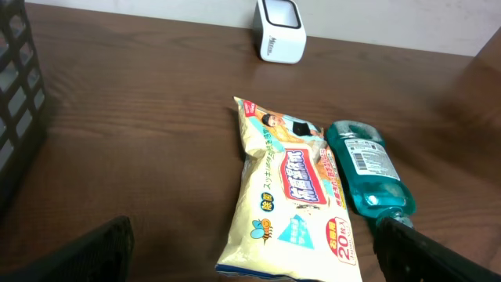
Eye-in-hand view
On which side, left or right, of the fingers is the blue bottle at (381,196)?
right
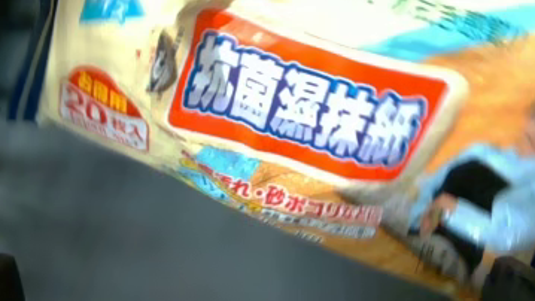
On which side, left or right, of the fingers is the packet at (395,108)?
right
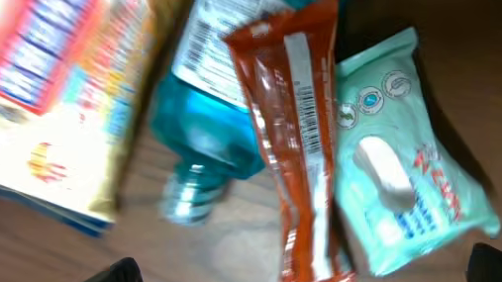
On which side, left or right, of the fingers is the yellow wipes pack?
left
